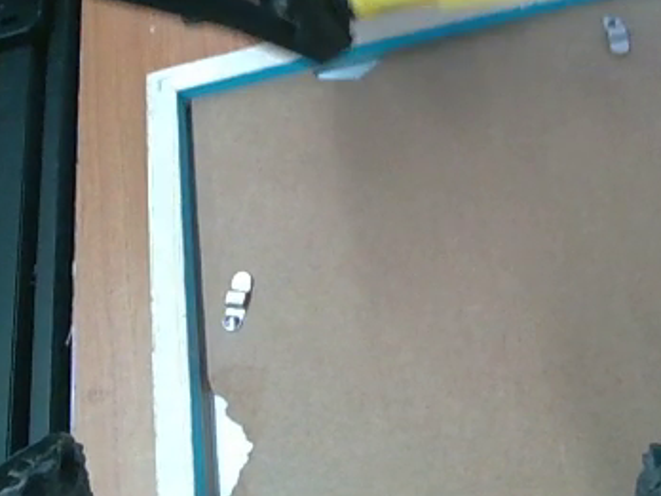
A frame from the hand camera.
What's the depth to the surface at <378, 249>?
=> 0.304 m
Estimate, in the real 3D scene, the distance from the surface at <50, 238> to the surface at <316, 341>.
=> 0.137 m
In three-dimensional space, how far apart are the surface at <378, 249> and the surface at <496, 362>?
=> 0.065 m
Out of the surface at <40, 360> and the surface at <162, 35>, which is closer in?
=> the surface at <40, 360>
